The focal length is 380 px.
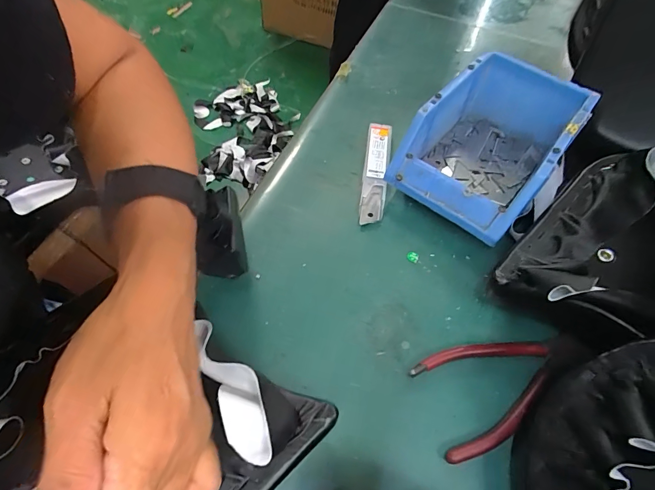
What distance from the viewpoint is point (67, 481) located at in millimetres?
140

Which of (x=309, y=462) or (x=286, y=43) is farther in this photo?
(x=286, y=43)

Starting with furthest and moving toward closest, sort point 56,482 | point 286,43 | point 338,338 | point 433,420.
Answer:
point 286,43 > point 338,338 > point 433,420 > point 56,482

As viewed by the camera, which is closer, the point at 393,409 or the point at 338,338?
the point at 393,409

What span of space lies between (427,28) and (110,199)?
48.5cm

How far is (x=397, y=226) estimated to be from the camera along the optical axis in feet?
1.18

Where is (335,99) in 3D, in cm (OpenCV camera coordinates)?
(0.9, -17.4, 44.9)

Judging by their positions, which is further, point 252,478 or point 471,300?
point 471,300

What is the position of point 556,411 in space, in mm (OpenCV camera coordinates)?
(143, 104, 235)

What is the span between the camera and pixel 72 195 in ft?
1.74

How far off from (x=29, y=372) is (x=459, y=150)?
40.7cm

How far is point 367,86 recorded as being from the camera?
1.547 ft

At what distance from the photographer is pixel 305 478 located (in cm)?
24.7

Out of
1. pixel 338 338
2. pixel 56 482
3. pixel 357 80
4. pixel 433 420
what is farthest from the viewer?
pixel 357 80

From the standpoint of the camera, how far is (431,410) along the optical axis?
0.27 meters

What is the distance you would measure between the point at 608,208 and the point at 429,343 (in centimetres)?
18.0

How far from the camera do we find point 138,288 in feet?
0.60

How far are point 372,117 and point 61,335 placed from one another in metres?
0.37

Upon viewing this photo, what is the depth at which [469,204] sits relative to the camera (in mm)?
323

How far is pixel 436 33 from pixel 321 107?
228 millimetres

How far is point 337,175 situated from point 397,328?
16.8 centimetres

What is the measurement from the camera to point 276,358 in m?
0.28

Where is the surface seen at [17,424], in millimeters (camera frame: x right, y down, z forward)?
(-169, 98, 205)
